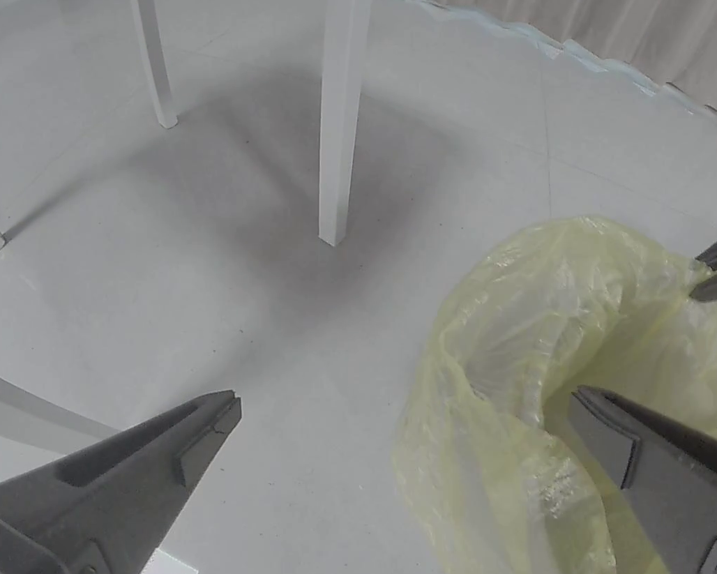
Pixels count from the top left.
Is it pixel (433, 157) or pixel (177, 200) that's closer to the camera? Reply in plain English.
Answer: From the camera's viewpoint, the closer of pixel (433, 157) and pixel (177, 200) is pixel (177, 200).
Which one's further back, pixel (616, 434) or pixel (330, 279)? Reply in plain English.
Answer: Out of pixel (616, 434) and pixel (330, 279), the one further from the camera is pixel (330, 279).
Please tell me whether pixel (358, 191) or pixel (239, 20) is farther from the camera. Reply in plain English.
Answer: Between pixel (358, 191) and pixel (239, 20), the greater distance from the camera belongs to pixel (239, 20).
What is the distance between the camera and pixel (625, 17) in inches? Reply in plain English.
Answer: The z-distance from the camera to pixel (625, 17) is 28.6 inches.
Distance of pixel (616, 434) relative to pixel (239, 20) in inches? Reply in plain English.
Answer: Pixel (239, 20) and pixel (616, 434) are 42.3 inches apart.
